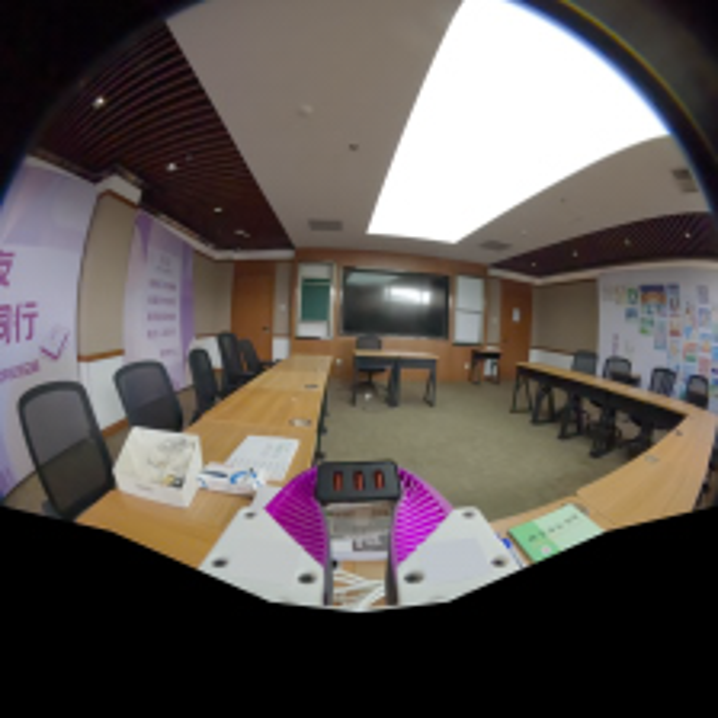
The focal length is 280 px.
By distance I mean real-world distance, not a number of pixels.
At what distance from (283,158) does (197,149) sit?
830 mm

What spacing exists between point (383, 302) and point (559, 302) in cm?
416.4

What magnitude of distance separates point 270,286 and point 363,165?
3.80 metres

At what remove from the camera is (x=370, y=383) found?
15.217ft

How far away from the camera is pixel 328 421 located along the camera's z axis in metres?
3.22

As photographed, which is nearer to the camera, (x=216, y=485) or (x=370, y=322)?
(x=216, y=485)

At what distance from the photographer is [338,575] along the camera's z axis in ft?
1.06

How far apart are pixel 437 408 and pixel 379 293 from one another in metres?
2.73

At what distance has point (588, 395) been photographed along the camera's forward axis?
2.17m

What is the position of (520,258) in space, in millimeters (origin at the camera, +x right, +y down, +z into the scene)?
(3169, -1959, 4592)

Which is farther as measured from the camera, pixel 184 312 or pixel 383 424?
pixel 184 312

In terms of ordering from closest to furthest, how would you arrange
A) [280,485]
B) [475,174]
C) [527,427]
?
[280,485]
[475,174]
[527,427]

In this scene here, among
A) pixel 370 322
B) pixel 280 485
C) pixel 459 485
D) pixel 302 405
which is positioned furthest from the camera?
pixel 370 322

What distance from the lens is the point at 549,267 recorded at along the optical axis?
4.73 m

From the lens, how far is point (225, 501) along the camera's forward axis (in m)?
0.52

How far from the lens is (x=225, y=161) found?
1892 mm

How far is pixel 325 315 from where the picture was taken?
217.42 inches

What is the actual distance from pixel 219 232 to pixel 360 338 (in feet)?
10.12

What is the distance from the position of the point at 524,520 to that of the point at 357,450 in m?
2.13

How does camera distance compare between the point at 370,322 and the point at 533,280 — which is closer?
the point at 370,322

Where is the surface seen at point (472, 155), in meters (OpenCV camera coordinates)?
(0.937, -1.671, 1.711)

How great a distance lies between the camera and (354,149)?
1.87m

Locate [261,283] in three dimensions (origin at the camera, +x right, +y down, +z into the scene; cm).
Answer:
(-203.3, -153.7, 543.7)
